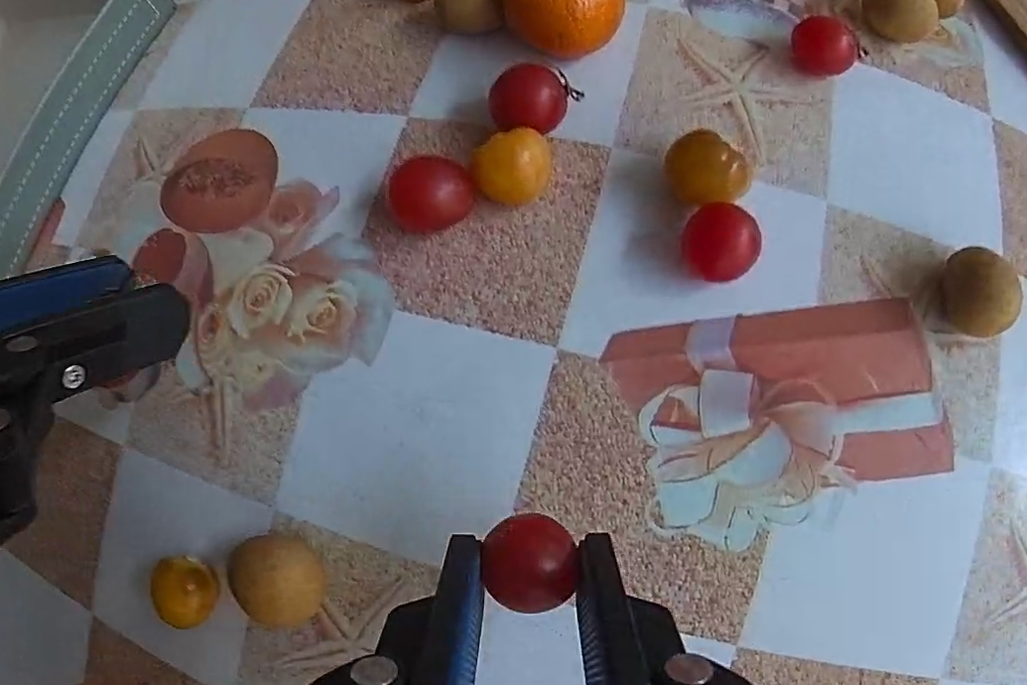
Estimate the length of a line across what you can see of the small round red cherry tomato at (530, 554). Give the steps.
Real size ≈ 2.0 cm
Edges: (530, 513), (530, 614)
Apparent size = 614 − 513 = 101 px
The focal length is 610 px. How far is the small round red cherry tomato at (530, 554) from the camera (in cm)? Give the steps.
Distance = focal length × real size ÷ apparent size = 610 × 2.0 ÷ 101 = 12.1 cm
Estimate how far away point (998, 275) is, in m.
0.125
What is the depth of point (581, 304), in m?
0.160
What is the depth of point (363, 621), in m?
0.154
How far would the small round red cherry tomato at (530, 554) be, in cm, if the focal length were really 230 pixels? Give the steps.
Distance = focal length × real size ÷ apparent size = 230 × 2.0 ÷ 101 = 4.6 cm
